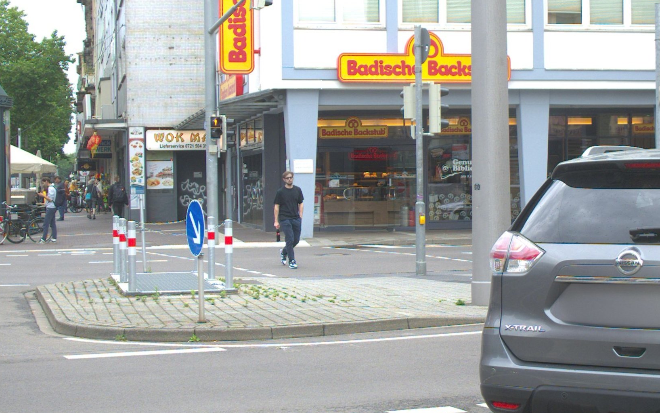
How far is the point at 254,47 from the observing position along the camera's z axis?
3670 cm

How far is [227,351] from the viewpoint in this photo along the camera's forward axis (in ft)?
42.2

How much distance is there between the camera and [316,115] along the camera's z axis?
35051mm

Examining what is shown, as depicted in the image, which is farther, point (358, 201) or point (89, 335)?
point (358, 201)

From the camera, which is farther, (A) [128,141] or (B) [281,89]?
(A) [128,141]

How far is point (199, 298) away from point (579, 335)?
11911mm

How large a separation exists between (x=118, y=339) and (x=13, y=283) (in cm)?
886

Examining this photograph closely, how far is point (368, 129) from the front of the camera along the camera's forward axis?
39.0 metres

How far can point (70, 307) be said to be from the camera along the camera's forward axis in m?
17.0

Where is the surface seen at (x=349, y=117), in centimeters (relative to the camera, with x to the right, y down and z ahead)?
(60, -270, 4218)

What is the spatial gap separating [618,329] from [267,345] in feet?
24.3

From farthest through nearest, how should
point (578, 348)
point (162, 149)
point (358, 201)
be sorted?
1. point (162, 149)
2. point (358, 201)
3. point (578, 348)

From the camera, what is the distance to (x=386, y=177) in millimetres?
45747

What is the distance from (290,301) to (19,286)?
667 cm

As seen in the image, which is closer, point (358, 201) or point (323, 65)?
point (323, 65)

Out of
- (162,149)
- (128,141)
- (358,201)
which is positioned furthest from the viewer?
(128,141)

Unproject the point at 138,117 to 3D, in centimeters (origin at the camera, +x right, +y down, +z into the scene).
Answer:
(-668, -307, 4824)

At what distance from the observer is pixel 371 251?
2999 cm

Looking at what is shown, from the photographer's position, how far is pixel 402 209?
43.6m

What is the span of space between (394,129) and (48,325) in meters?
23.8

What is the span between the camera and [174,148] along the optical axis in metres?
48.8

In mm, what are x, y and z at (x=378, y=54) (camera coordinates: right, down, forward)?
(1213, -3789, 34755)

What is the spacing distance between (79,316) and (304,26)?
2011 centimetres
